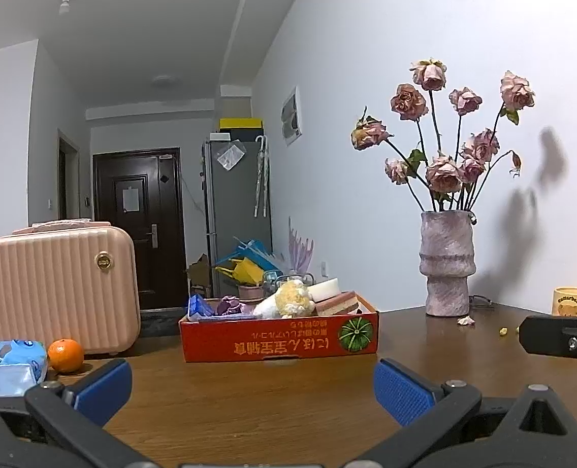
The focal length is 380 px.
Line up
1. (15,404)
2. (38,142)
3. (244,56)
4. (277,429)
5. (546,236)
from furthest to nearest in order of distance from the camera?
(244,56)
(38,142)
(546,236)
(277,429)
(15,404)

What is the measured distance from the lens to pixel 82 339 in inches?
23.29

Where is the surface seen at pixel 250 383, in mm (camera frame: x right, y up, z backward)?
(-51, -209, -502)

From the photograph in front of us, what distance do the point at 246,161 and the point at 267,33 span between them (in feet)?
3.829

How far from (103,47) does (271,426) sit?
3553mm

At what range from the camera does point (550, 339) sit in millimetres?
147

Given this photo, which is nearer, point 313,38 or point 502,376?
point 502,376

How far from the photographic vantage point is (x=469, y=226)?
805 mm

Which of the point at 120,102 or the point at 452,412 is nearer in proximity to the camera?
the point at 452,412

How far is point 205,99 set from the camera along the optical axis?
4636mm

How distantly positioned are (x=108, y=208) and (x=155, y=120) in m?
1.333

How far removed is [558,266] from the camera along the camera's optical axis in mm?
718

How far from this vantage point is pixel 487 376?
45.9cm

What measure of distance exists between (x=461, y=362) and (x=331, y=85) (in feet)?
5.644

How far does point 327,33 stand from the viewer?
6.168 ft

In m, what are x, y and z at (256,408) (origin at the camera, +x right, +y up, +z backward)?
(-0.037, -0.210, -0.424)

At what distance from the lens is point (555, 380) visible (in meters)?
0.400

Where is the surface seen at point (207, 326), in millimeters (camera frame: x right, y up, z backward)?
(-130, -150, -593)

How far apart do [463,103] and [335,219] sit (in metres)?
1.390

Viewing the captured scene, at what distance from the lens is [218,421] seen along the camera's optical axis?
0.389 meters

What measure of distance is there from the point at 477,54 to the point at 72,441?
115.7 cm

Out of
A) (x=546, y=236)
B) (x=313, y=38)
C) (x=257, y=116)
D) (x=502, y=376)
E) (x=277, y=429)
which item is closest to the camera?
(x=277, y=429)

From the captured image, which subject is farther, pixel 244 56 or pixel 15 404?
pixel 244 56
